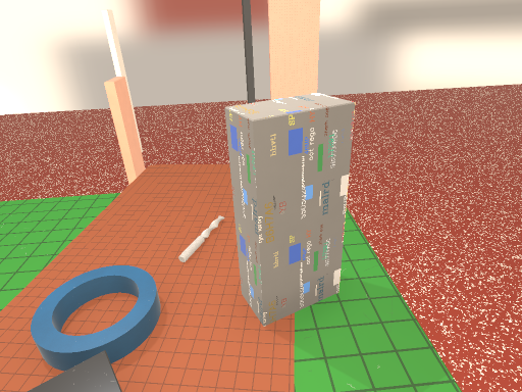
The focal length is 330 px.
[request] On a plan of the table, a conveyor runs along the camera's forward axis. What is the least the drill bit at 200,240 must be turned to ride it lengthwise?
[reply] 23°.
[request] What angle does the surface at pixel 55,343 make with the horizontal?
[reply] 0°.
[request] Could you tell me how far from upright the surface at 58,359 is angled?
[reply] 0°.
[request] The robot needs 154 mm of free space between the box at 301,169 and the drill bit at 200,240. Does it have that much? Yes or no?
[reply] No.
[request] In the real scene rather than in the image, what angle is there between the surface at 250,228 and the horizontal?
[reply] 90°.
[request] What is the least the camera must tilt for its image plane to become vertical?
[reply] 28°.
